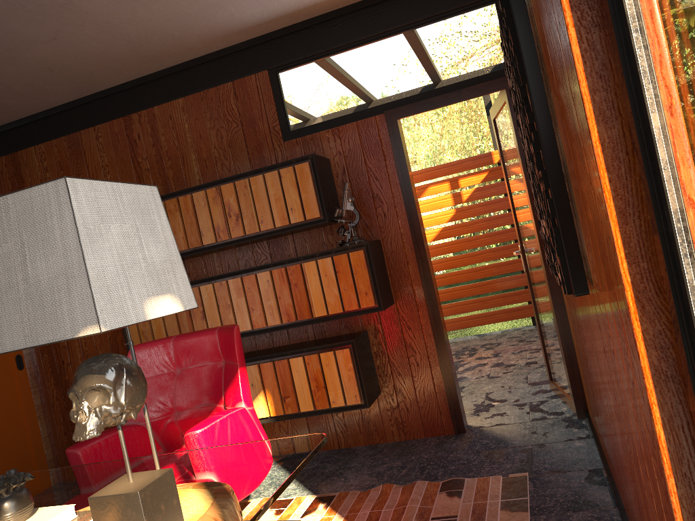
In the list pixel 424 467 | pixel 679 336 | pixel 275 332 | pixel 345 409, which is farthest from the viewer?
pixel 275 332

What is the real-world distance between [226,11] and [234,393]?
2.05 m

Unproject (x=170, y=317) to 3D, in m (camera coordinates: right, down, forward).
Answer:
(-1.06, 0.34, 3.62)

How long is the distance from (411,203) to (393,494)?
1.59 m

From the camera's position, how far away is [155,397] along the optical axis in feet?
8.78

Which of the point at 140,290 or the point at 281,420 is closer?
the point at 140,290

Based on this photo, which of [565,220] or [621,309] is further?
[565,220]

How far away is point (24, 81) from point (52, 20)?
0.81m

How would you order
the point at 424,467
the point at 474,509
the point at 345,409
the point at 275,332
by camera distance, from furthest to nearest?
the point at 275,332 → the point at 345,409 → the point at 424,467 → the point at 474,509

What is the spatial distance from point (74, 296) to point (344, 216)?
96.8 inches

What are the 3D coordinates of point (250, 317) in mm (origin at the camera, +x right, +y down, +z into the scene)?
(-567, 330, 3503)

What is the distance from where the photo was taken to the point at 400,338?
11.7ft

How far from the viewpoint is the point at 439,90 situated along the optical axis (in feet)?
11.2

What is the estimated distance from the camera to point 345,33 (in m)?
3.54

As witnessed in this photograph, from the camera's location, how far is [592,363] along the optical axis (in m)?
2.18

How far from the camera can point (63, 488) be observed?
182 centimetres

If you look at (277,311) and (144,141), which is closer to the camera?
(277,311)

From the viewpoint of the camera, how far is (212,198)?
11.5ft

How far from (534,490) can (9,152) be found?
401cm

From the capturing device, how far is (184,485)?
159 centimetres

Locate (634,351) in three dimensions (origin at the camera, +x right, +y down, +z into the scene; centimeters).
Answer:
(50, 16, 105)

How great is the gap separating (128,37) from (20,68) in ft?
2.16

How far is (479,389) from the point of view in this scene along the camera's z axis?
4.40m
